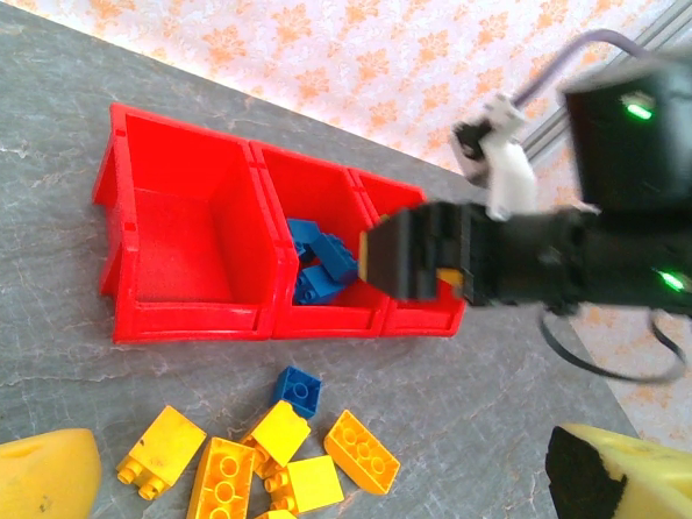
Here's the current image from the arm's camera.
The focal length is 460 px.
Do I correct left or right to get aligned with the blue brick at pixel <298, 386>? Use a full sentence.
To grasp the blue brick at pixel <298, 386>, the jaws have to slide left.
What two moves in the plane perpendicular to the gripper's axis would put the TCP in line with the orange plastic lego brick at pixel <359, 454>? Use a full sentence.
In the gripper's own frame, pointing the fingers straight at the orange plastic lego brick at pixel <359, 454> calls for a shift of 3 centimetres to the right and 21 centimetres down.
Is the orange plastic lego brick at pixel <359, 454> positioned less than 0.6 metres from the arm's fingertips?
Yes
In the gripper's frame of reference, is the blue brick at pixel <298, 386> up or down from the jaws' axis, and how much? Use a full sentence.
For the arm to point straight at the blue brick at pixel <298, 386>, its up/down shift in the tool frame is 16 centimetres down.
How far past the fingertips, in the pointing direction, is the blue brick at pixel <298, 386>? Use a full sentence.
The along-axis distance from the fingertips to the blue brick at pixel <298, 386> works out to 22 centimetres.
